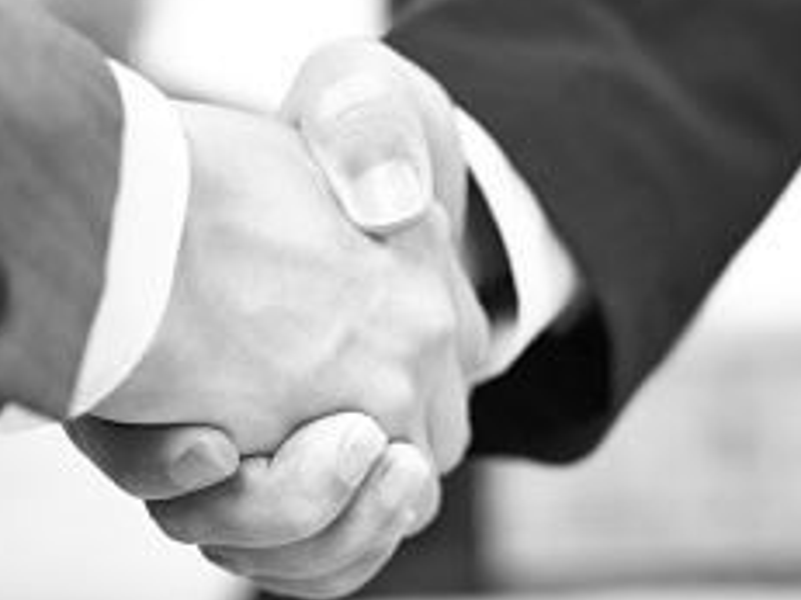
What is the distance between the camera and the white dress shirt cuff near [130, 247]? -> 753 millimetres.
